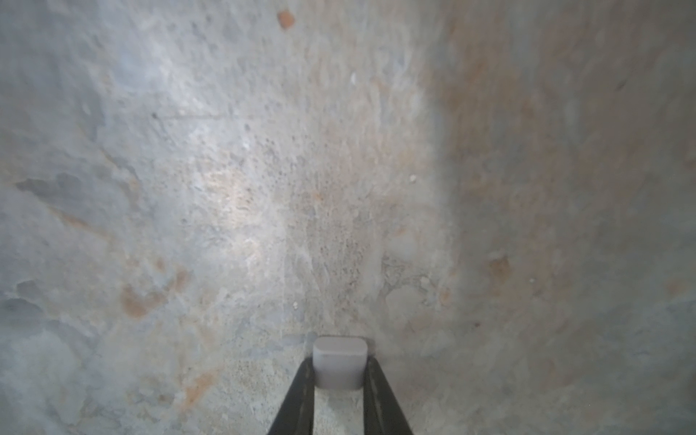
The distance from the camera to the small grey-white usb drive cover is 0.087 m.
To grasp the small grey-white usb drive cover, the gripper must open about 0.019 m.
